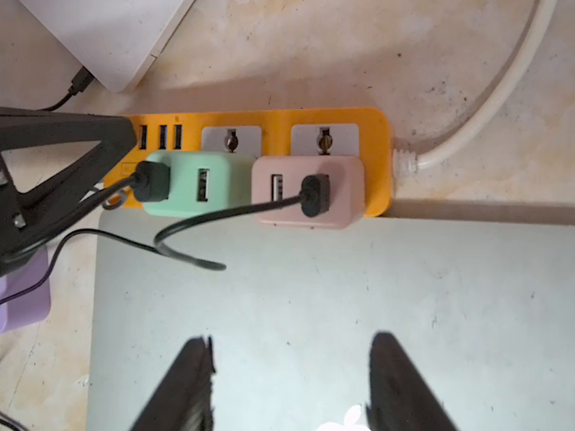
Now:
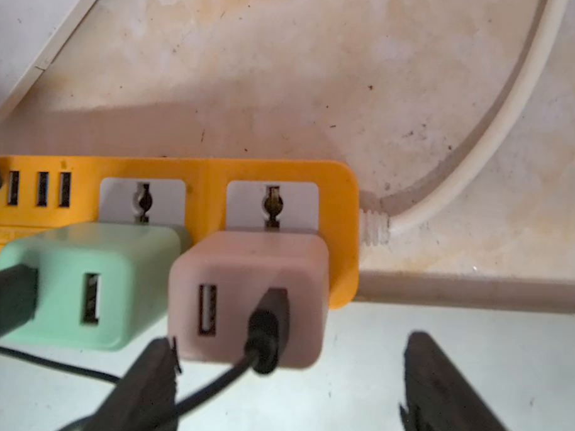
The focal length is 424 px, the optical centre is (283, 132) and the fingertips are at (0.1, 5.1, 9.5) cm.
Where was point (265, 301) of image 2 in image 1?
[312, 174]
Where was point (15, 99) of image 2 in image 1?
[137, 78]
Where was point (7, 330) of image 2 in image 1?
[155, 198]
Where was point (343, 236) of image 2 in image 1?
[377, 161]
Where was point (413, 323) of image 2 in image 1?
[432, 233]
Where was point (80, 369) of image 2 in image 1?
[190, 257]
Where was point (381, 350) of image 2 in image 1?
[407, 254]
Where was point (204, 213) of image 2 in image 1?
[274, 146]
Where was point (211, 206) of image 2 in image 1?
[280, 141]
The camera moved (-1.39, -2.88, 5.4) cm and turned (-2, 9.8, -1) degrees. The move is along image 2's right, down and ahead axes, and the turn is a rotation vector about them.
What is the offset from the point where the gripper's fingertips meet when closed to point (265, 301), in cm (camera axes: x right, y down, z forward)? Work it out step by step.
Same point in image 1: (312, 174)
Lens distortion: small
Corrected for the turn = (312, 174) rotated by (2, -9.8, 1) degrees = (239, 159)
Parallax in y = 159 − 301 = -142 px
Pixels from centre = 159 − 132 = 27 px
Depth = (focal length × move down − pixels from centre × move ahead) / parallax = (424 × (-2.88) − 27 × 5.4) / (-142) = (-1221.12 − 145.8) / (-142) = -1366.92 / (-142) = 9.6 cm
Right of the camera ≈ -0.4 cm
Down from the camera ≈ 3.6 cm
Offset = (right, down, depth) − fingertips = (-0.4, 3.6, 9.6) − (0.1, 5.1, 9.5) = (-0.5, -1.5, 0.1) cm
Between the fingers? maybe
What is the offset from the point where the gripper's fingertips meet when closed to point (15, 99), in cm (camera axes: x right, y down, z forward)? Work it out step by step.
Same point in image 1: (137, 78)
Lens distortion: small
Corrected for the turn = (137, 78) rotated by (2, -9.8, 1) degrees = (50, 55)
Parallax in y = 55 − 99 = -44 px
Pixels from centre = 55 − 132 = -77 px
Depth = (focal length × move down − pixels from centre × move ahead) / parallax = (424 × (-2.88) − (-77) × 5.4) / (-44) = (-1221.12 − (-415.8)) / (-44) = -805.32 / (-44) = 18.3 cm
Right of the camera = (x − centre x) × depth / focal length = (15 − 283) × 18.3 / 424 = -11.6 cm
Down from the camera = (y − centre y) × depth / focal length = (99 − 132) × 18.3 / 424 = -1.4 cm
Offset = (right, down, depth) − fingertips = (-11.6, -1.4, 18.3) − (0.1, 5.1, 9.5) = (-11.7, -6.5, 8.8) cm
Between the fingers? no
